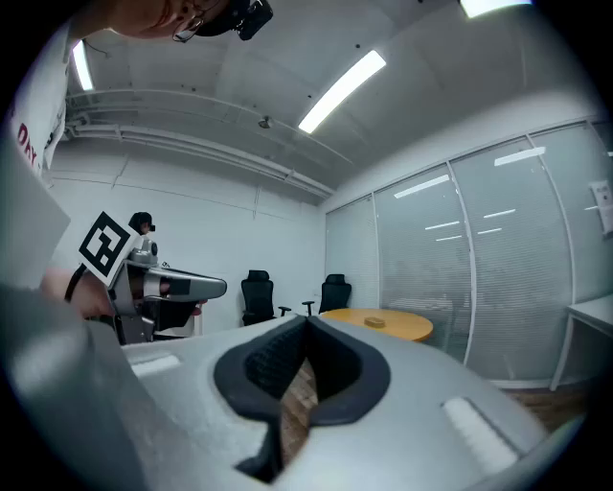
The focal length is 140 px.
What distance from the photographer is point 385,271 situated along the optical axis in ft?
5.818

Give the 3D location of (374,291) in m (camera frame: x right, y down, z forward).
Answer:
(0.925, 0.656, 1.856)

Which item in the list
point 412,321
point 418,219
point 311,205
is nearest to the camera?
point 412,321

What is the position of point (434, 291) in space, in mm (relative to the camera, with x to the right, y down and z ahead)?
(1371, 510, 1227)

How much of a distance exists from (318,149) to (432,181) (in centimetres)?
225.5

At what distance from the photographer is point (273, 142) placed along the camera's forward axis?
8.651ft

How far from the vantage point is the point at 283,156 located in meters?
2.769

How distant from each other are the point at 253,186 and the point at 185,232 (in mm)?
1432

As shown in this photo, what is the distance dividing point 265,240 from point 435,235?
2.463m

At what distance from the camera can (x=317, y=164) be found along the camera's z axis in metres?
3.189

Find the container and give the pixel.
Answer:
(374, 323)

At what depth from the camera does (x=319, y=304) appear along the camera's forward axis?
2.664m

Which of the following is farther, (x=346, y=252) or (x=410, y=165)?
(x=346, y=252)

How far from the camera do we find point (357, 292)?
207.7cm

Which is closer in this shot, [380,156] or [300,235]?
[380,156]

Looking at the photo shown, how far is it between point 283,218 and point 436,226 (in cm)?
242.4

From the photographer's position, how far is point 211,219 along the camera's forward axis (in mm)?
2057

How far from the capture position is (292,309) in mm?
2513
